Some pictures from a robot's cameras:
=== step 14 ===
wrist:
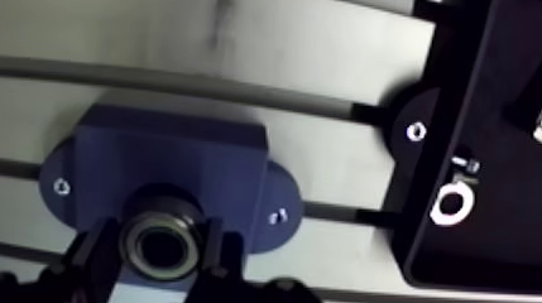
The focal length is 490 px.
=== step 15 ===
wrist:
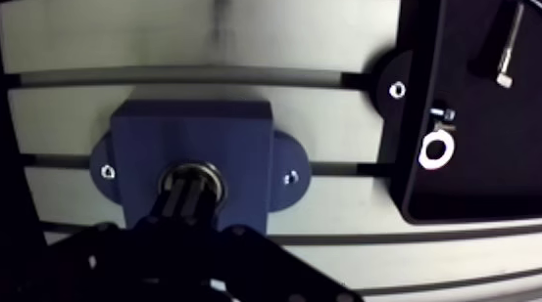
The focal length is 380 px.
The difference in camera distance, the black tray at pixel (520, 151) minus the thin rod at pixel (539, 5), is 4.7 centimeters.
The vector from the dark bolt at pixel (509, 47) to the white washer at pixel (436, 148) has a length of 7.0 centimeters.
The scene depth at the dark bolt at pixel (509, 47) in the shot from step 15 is 16.1 centimeters.
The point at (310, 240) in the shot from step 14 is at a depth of 23.1 centimeters.
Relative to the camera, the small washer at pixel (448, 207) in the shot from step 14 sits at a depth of 21.9 centimeters.
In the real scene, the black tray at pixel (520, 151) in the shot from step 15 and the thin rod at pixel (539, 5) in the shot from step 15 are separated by 9.3 centimeters, point to point.
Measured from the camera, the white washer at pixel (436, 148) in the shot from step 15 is 19.5 centimeters away.
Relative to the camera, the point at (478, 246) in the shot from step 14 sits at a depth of 23.5 centimeters.
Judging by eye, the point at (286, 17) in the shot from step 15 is 16.8 centimeters from the camera.
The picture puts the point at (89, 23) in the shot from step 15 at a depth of 16.3 centimeters.
